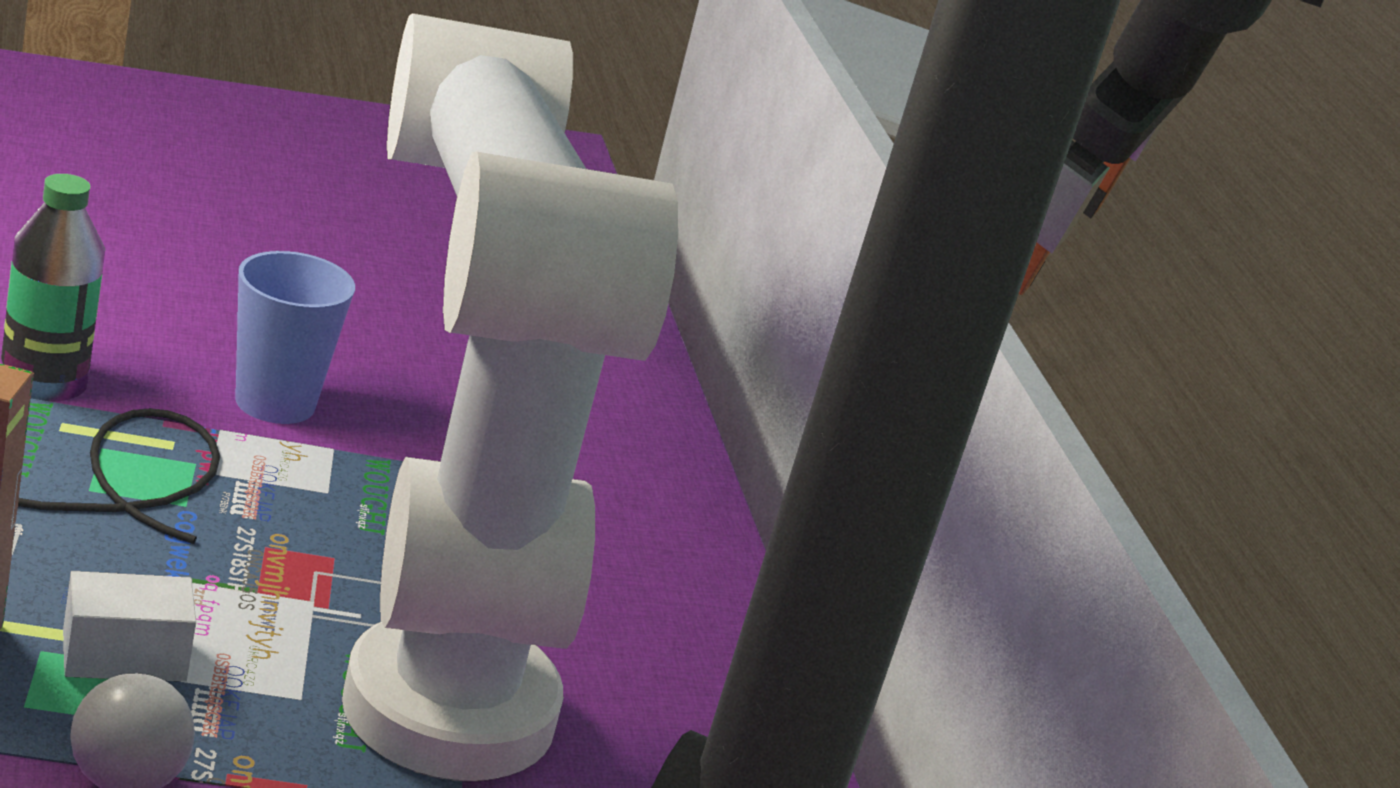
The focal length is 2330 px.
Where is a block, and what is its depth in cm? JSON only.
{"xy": [128, 626], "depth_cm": 136.3}
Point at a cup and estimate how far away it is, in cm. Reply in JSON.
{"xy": [287, 332], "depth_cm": 163.4}
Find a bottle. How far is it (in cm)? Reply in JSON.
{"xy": [55, 292], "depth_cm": 159.0}
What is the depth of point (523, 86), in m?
1.482
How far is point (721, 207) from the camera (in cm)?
211.7
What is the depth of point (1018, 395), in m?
1.462
